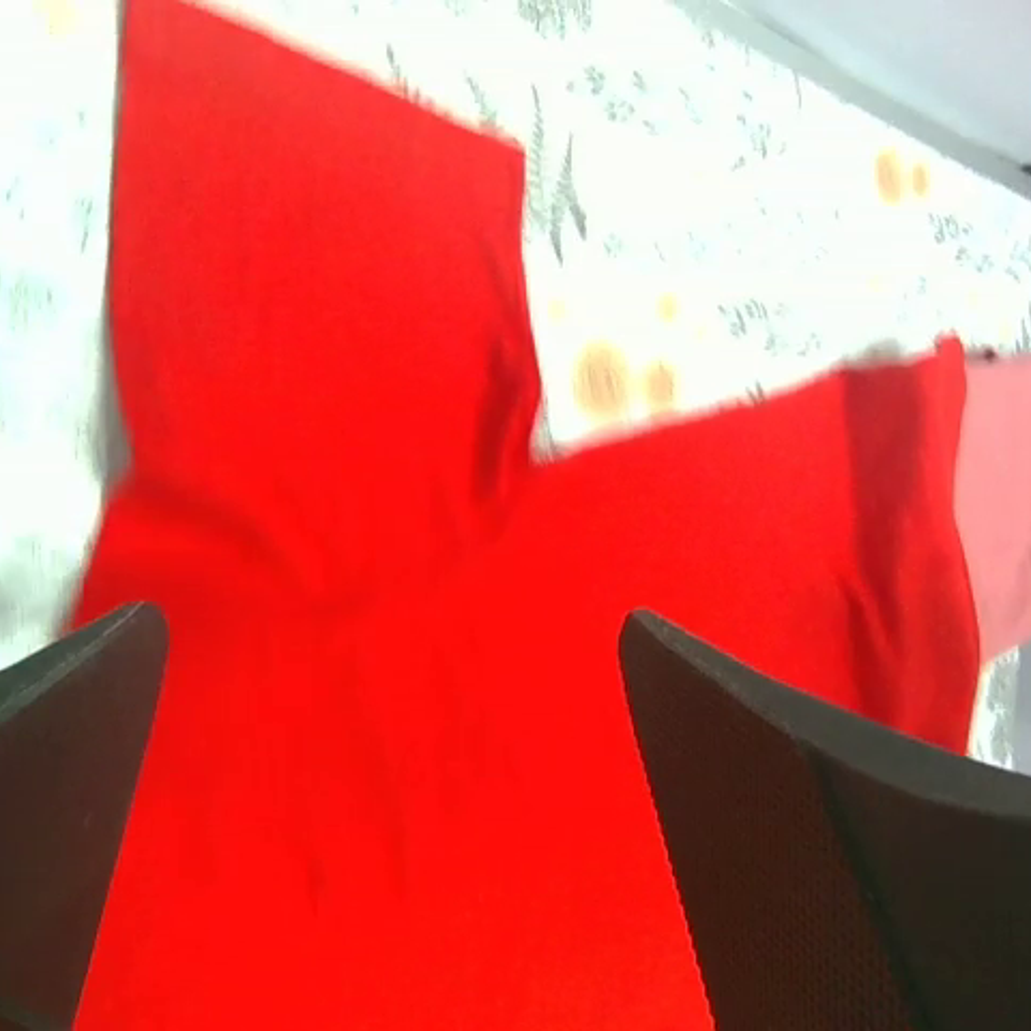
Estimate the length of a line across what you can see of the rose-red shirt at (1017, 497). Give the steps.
Physical size ~ 20.6 cm
Edge pixels: (1014, 650), (1020, 356)
Size in pixels = sqrt((1020 - 1014)**2 + (650 - 356)**2) = 294 px
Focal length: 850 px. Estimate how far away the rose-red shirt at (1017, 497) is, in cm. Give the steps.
Depth = focal length * physical size / size in pixels = 850 * 20.6 / 294 = 59.6 cm
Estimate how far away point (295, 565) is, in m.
0.293
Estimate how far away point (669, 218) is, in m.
0.399
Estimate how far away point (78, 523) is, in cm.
25.4
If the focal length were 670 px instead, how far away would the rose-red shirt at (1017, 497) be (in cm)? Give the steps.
Depth = focal length * physical size / size in pixels = 670 * 20.6 / 294 = 46.9 cm
